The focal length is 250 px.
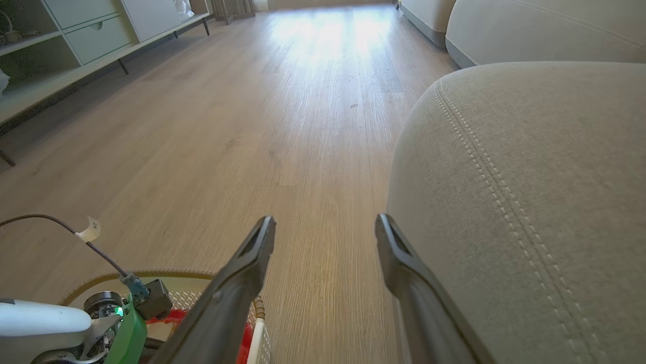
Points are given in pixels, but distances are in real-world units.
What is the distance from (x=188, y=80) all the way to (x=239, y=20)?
1656 mm

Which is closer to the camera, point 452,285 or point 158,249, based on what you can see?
point 452,285

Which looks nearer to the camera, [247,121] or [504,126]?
[504,126]

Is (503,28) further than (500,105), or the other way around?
(503,28)

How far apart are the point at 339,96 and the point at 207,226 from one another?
2.445 ft

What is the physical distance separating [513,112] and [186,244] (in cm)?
62.0

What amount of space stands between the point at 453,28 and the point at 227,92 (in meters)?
1.10

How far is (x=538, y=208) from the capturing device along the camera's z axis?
0.454 ft

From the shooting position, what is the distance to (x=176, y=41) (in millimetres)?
2131

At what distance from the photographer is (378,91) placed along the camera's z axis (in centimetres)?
106.9

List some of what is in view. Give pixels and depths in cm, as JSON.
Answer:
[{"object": "low pale cabinet", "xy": [91, 35], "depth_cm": 114.2}]

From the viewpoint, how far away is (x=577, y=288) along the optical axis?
10.7cm

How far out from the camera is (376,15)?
86.17 inches

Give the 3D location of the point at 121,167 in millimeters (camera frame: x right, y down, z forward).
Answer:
(-664, -49, 814)

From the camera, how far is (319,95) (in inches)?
42.64

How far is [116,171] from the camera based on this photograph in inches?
31.47

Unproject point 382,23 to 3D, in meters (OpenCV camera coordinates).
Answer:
(0.484, -1.266, 1.966)

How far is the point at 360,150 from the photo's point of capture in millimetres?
772
